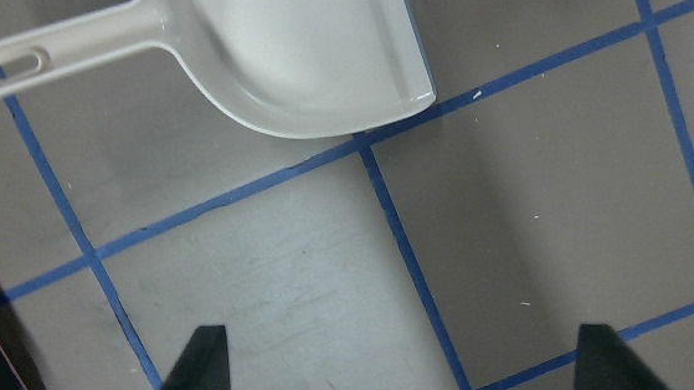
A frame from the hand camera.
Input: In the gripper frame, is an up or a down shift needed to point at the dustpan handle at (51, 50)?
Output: up
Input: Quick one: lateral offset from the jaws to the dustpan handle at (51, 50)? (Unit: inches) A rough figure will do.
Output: 8 inches to the left
